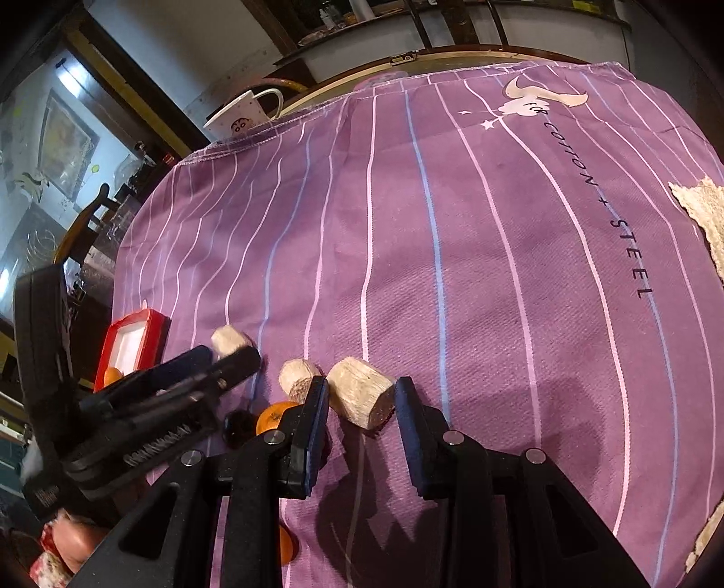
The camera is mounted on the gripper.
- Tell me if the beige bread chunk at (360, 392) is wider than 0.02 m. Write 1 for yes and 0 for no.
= 1
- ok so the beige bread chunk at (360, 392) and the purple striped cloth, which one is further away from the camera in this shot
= purple striped cloth
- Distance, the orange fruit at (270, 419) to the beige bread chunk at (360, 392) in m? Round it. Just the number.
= 0.05
